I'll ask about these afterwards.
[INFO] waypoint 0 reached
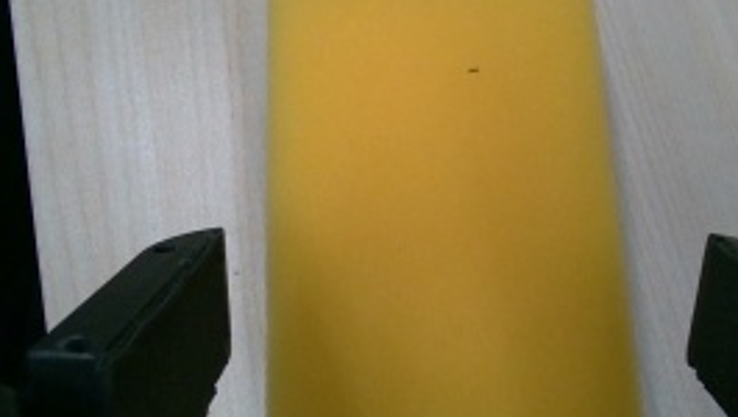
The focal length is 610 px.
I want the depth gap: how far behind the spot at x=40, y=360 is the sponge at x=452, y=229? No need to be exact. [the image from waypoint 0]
Estimated 51 millimeters.

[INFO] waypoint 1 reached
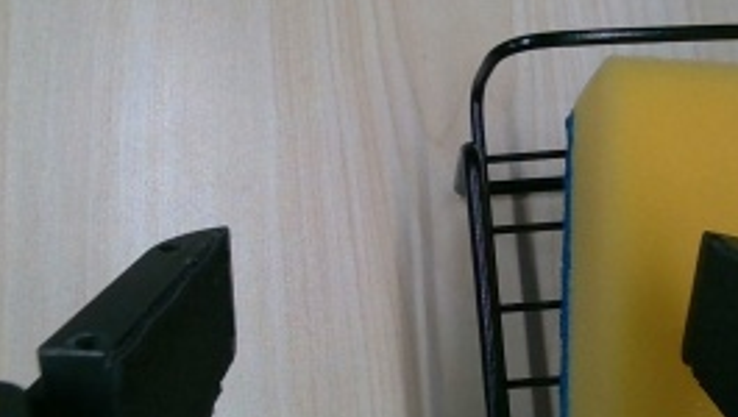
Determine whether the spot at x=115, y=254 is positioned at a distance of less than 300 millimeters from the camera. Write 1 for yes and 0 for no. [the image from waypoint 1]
1

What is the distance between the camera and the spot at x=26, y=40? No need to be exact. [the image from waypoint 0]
Estimated at 169 millimeters.

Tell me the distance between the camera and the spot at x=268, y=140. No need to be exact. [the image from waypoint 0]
Depth: 124 millimeters.

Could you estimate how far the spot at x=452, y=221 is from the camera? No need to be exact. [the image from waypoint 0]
Roughly 117 millimeters from the viewpoint.

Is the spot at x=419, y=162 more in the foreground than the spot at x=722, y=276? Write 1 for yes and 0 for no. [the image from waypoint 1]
0

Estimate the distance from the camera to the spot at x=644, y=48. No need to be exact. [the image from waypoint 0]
It's about 159 millimeters away.

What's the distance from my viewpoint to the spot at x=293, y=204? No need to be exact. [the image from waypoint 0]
Looks like 120 millimeters.

